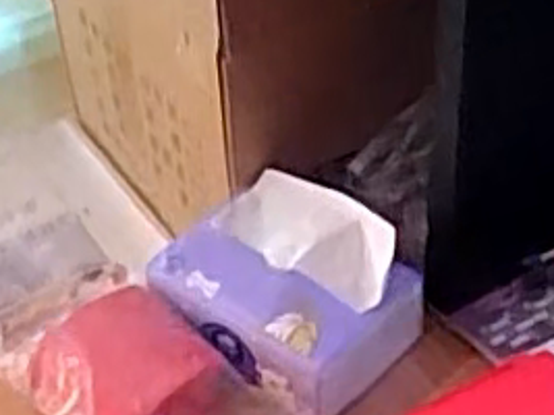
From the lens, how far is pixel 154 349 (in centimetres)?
68.2

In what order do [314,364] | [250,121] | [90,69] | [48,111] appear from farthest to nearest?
[48,111], [90,69], [250,121], [314,364]

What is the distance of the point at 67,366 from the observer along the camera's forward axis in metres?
0.67

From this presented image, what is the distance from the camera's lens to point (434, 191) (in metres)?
0.75

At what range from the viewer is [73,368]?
0.67 metres

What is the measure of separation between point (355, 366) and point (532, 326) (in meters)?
0.12

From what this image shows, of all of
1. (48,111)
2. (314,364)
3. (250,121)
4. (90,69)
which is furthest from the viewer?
(48,111)

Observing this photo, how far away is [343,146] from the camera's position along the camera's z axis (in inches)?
30.87

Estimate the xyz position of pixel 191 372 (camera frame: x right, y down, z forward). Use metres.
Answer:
(-0.046, 0.090, 0.666)

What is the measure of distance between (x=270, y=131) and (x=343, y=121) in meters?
0.05

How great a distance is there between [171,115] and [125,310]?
5.57 inches

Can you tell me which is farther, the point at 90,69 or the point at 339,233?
the point at 90,69

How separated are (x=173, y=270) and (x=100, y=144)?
9.74 inches

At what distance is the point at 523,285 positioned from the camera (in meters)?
0.75

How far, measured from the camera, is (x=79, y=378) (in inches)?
26.15

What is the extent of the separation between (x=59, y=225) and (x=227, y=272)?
25.7 cm

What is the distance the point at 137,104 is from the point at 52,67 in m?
0.24

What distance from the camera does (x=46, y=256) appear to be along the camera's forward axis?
2.924 ft

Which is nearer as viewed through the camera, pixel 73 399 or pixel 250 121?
pixel 73 399

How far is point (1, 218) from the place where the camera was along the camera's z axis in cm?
90.4

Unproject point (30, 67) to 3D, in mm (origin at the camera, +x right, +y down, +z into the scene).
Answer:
(-215, -124, 1081)

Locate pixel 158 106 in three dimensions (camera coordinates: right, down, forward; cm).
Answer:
(-7.7, -6.7, 80.7)
